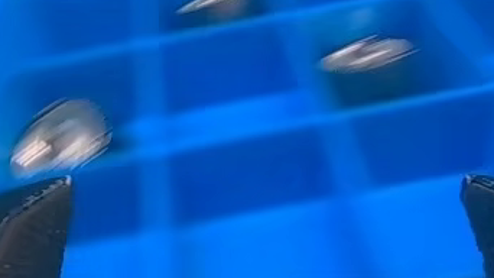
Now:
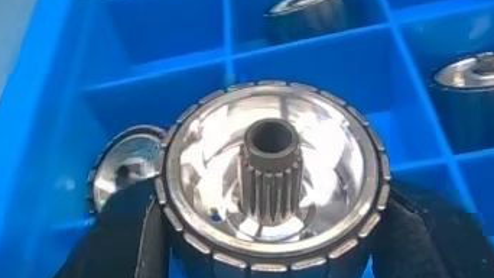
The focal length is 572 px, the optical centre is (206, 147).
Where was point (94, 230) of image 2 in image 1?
on the gripper
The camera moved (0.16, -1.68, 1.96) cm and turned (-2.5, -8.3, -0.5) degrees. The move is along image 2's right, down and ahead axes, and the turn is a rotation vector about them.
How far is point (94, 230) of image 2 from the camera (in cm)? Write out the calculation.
Same point in image 1: it moves with the camera, so can't triangulate
Depth by eye ≈ 8.2 cm
